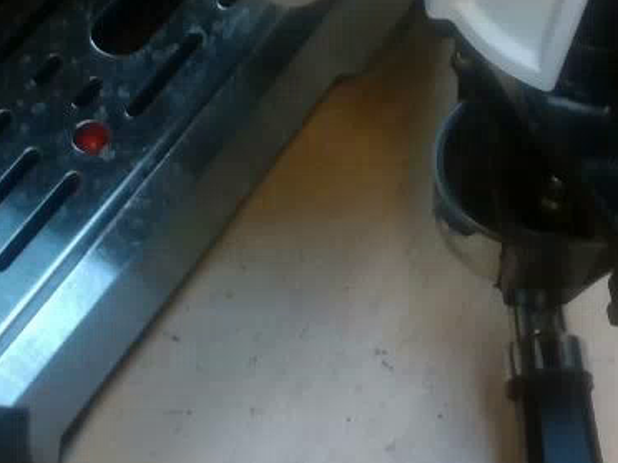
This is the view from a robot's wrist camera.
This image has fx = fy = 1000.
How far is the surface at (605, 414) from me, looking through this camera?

32.6 centimetres

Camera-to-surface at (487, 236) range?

28.4 centimetres

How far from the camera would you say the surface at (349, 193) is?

36.7 centimetres

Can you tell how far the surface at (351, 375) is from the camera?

33.8 centimetres

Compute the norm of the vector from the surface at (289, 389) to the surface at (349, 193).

7.6 centimetres

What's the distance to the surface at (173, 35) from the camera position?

33.1 centimetres

